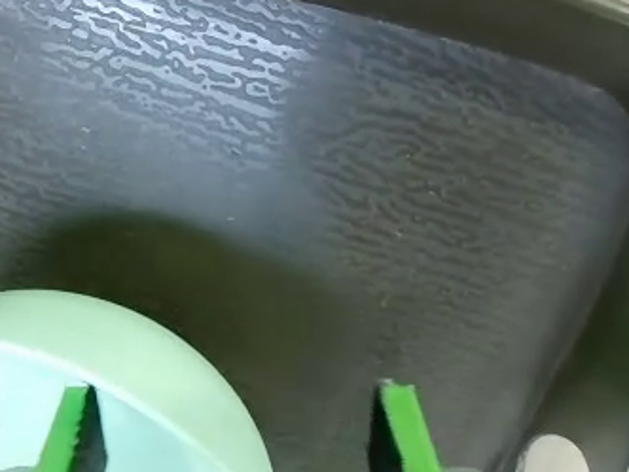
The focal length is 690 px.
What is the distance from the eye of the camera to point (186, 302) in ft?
0.547

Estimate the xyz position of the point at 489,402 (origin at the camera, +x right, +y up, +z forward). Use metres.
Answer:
(0.046, -0.043, 0.172)

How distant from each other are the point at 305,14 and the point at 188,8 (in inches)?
0.94

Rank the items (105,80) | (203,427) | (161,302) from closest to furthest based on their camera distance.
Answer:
(203,427)
(105,80)
(161,302)

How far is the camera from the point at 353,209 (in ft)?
0.498

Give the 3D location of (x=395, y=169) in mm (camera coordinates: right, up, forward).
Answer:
(18, 14, 147)

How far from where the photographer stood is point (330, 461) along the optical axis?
0.612ft

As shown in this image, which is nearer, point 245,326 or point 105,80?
point 105,80

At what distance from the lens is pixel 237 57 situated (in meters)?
0.137

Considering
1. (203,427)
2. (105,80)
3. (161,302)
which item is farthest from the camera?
(161,302)

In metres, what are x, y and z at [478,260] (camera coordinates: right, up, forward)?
(0.038, -0.006, 0.156)

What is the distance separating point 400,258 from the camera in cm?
15.7

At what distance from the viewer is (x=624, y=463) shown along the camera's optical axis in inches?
5.83

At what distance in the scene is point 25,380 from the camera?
0.161 metres

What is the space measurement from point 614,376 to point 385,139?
7.9 cm

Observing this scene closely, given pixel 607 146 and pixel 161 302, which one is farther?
pixel 161 302

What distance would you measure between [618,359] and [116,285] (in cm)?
12.4

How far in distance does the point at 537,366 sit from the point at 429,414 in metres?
0.031

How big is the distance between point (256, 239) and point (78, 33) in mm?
61

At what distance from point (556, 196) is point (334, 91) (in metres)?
0.055

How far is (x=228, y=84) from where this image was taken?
13.9cm

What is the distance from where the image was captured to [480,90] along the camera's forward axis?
13.8cm

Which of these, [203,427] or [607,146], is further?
[607,146]
